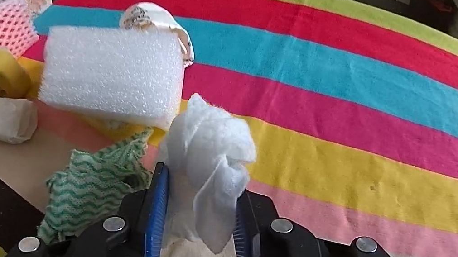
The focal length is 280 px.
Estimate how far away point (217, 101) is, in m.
0.218
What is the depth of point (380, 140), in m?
0.177
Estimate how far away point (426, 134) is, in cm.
17.2
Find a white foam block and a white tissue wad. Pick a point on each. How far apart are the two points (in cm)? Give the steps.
White foam block: pixel (112, 73), depth ~ 15.1 cm
White tissue wad: pixel (205, 149), depth ~ 11.0 cm
Offset in the image plane ~ 6.2 cm
Depth offset = 15.1 - 11.0 = 4.1 cm
Total distance = sqrt(offset in the image plane**2 + depth offset**2) = sqrt(6.2**2 + 4.1**2) = 7.4 cm
